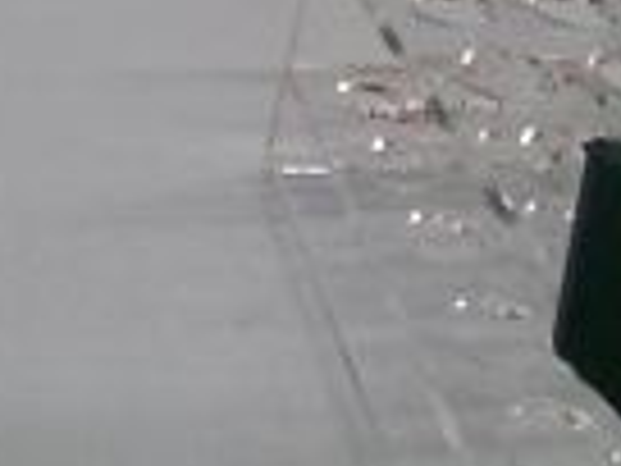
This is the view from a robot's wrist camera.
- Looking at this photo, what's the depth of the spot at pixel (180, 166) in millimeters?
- Approx. 260 millimetres
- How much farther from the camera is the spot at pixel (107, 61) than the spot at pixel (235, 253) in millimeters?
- Approx. 50 millimetres
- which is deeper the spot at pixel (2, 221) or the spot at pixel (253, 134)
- The spot at pixel (253, 134)
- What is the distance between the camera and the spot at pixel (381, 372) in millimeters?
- Approx. 223 millimetres
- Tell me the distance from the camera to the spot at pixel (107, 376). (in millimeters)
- Approx. 204 millimetres
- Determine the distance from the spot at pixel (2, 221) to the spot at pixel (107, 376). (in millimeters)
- Approx. 52 millimetres
